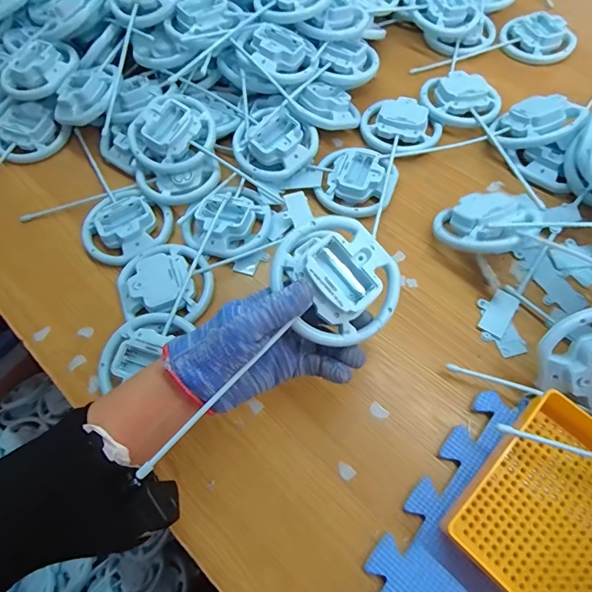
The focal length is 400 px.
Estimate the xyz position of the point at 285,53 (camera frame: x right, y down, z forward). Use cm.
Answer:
(-1.4, -30.1, 49.4)

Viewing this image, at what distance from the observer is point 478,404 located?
36.6 cm

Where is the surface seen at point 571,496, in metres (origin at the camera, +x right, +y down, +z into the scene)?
(0.224, 0.162, 0.323)

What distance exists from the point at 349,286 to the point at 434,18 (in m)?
0.525

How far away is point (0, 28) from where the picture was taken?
61.3 cm

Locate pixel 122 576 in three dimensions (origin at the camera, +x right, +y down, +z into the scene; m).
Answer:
(-0.284, 0.461, 0.653)

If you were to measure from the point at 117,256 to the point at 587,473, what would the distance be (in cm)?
50.3

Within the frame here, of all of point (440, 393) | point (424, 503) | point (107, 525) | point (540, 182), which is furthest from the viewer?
point (540, 182)

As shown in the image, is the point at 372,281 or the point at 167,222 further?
the point at 167,222

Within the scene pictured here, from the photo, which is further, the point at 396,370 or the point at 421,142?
the point at 421,142

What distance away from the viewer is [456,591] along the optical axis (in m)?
0.308

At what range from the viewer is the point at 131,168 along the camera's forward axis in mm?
502

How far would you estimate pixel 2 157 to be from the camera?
0.537 m

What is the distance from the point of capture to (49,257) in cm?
49.2

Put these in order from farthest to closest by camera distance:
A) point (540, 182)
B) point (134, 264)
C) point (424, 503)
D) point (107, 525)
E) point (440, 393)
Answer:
point (540, 182)
point (134, 264)
point (440, 393)
point (424, 503)
point (107, 525)

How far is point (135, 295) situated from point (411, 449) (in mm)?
308

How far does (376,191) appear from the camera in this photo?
1.565 feet

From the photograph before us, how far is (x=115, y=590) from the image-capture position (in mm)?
650

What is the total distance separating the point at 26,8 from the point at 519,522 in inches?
36.90

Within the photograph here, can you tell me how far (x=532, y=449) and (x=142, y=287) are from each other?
394mm

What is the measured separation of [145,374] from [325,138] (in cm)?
39.2

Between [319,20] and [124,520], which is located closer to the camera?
[124,520]

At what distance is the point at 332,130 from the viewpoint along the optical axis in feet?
1.701
